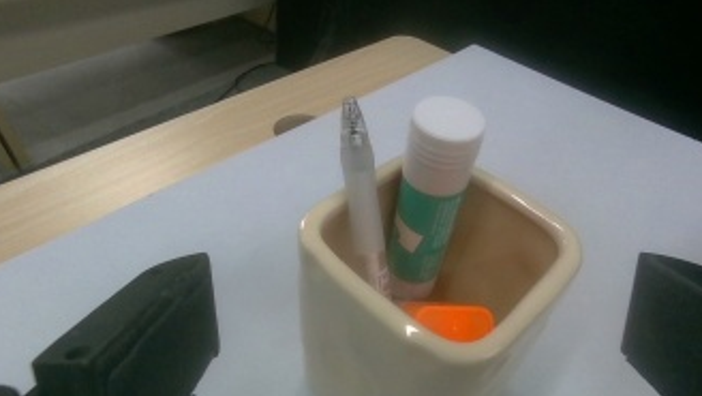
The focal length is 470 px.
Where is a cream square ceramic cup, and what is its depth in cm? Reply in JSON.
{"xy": [405, 384], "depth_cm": 14.5}
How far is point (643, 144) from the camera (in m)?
0.419
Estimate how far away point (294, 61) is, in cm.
168.6
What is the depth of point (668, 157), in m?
0.409
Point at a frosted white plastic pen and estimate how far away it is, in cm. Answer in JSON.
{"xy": [358, 161], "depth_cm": 15.9}
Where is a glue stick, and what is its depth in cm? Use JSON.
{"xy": [446, 120], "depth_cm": 15.5}
